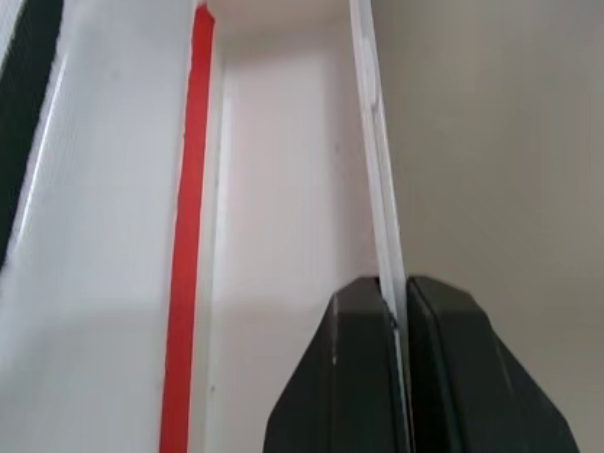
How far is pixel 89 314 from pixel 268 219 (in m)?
0.042

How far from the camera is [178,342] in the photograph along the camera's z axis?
0.372ft

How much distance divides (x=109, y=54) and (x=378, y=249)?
101mm

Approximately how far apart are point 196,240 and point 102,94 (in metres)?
0.053

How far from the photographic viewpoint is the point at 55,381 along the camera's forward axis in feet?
0.379

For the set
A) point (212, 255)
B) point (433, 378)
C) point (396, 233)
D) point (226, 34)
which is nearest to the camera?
point (433, 378)

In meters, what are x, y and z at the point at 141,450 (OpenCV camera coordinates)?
(-0.029, 0.041, 0.103)

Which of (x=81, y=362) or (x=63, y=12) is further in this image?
(x=63, y=12)

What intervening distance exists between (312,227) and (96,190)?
52 millimetres

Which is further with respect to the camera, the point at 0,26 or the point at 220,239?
the point at 0,26

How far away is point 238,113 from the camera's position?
142 mm

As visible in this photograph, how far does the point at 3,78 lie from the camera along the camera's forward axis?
147mm

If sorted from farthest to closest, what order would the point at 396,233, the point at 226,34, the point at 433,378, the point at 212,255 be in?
the point at 226,34 → the point at 212,255 → the point at 396,233 → the point at 433,378

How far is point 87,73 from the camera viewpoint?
15.5 centimetres

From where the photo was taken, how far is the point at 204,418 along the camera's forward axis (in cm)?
10.5

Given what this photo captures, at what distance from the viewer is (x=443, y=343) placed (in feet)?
0.225

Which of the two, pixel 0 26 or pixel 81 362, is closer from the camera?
pixel 81 362

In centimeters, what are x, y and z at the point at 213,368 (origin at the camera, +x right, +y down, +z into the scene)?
(-1.7, 2.7, 10.9)

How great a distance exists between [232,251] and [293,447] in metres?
0.066

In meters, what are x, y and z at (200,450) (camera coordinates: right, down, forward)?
(-0.018, 0.040, 0.102)

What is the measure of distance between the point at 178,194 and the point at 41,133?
43 mm

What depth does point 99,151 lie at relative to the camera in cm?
14.2

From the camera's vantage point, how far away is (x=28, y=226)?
13.4 centimetres
